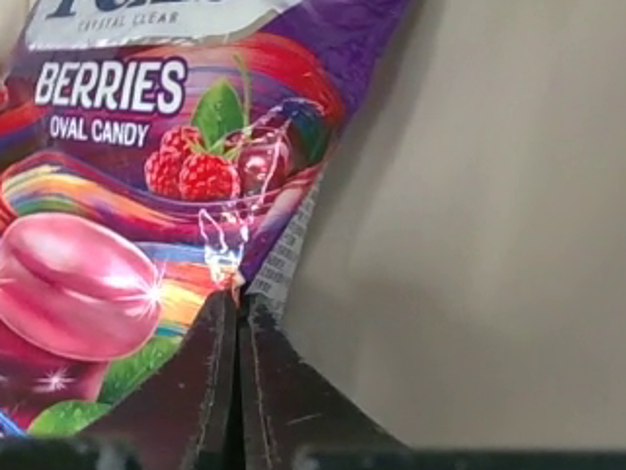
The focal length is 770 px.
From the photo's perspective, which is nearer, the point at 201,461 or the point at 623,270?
the point at 201,461

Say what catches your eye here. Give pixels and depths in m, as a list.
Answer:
- purple-pink bag (139, 180): 0.154 m

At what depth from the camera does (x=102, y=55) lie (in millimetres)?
171

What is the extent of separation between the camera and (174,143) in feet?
0.493

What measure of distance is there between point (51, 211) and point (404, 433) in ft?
0.295

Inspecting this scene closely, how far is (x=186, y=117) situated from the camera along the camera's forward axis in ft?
0.492

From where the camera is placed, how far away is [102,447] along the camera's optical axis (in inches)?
1.38

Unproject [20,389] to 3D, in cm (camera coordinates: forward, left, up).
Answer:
(15.8, 6.2, -3.3)

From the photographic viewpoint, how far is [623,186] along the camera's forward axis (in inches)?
4.84

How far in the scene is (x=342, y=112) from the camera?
14.0 centimetres

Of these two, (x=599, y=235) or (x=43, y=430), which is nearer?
(x=599, y=235)

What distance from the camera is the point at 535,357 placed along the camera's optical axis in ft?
0.414

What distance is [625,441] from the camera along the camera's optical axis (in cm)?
11.5

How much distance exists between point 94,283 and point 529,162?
0.088m

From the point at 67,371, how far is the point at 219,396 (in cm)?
7.3

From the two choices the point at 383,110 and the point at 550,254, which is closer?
the point at 550,254

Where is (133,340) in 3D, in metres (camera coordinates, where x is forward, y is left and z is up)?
(0.148, 0.035, -0.021)
